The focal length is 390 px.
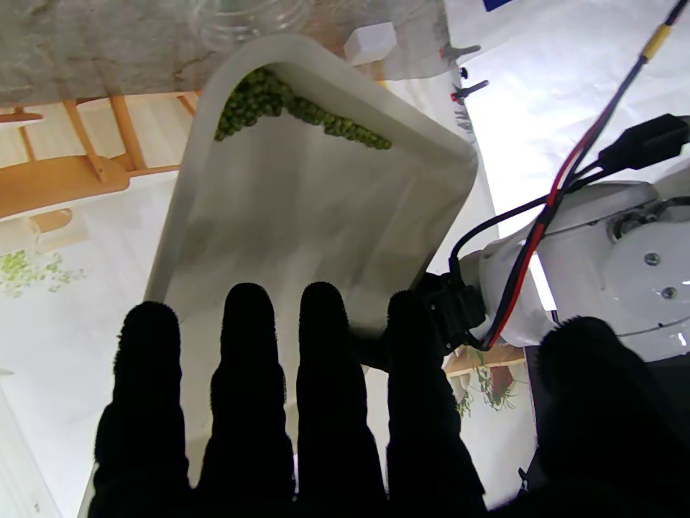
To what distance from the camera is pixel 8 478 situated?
347 millimetres

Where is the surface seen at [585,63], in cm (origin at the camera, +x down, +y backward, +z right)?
(-71.8, -143.1, 88.5)

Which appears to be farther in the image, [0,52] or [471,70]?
[471,70]

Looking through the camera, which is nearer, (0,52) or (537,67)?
(0,52)

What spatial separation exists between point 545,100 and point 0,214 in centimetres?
168.2

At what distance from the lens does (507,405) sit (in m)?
1.010

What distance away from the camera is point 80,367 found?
40.2 centimetres

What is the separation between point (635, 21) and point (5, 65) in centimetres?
176.9

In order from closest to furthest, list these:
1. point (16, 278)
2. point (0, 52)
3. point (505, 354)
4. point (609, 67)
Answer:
point (0, 52) → point (16, 278) → point (505, 354) → point (609, 67)

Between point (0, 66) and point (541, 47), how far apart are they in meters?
1.618

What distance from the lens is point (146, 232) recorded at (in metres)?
0.481

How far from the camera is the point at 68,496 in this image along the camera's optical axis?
36.4 cm

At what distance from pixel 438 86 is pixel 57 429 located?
39.55 inches

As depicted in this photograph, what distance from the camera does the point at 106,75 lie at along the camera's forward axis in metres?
0.449

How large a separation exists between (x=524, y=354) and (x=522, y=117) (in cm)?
96.8

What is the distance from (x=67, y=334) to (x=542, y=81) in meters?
1.682

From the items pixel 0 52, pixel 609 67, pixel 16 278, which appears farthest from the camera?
pixel 609 67

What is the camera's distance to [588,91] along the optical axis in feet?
4.791

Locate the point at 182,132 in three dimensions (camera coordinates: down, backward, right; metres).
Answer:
(-0.178, -0.552, -0.227)

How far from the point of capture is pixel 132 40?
0.393 metres

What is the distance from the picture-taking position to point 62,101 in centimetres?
47.6

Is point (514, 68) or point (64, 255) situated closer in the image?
point (64, 255)

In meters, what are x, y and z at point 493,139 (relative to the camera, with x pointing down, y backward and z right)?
(-0.493, -1.625, 0.616)
